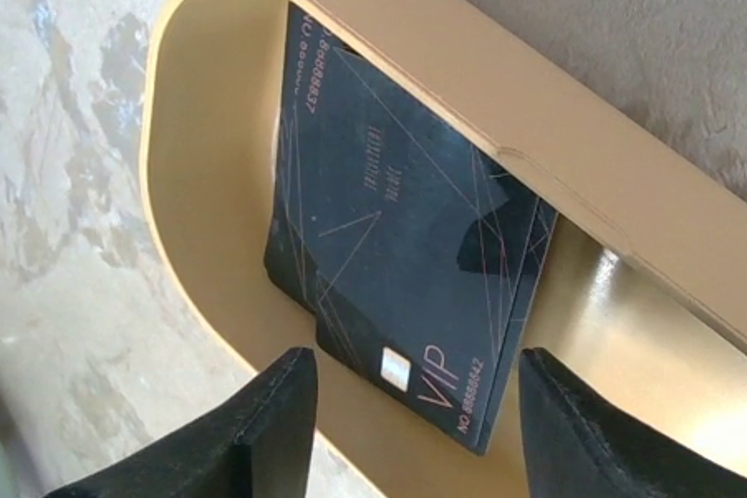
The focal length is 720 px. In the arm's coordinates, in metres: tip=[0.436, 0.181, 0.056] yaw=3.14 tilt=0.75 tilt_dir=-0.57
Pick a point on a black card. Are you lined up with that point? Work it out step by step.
Black card: at (408, 227)
Where the gripper would land if lowered straight down: (477, 318)
Error right in the picture ≈ -0.019 m
Error up in the picture ≈ 0.018 m
Picture right, in the arm's axes = (cos(yaw), sin(yaw)) = (cos(3.14), sin(3.14)) = (-1.000, 0.002)
Picture up, in the arm's axes = (-sin(yaw), cos(yaw)) = (-0.002, -1.000)
Move = error right × picture right + error up × picture up = -0.019 × (-1.000, 0.002) + 0.018 × (-0.002, -1.000) = (0.019, -0.018) m
Target = tip + move = (0.436, 0.181) + (0.019, -0.018) = (0.455, 0.163) m
Distance to move = √(0.019² + (-0.018)²) = 0.026 m
Lined up (within 0.02 m)? 0.026 ≥ 0.02, so no
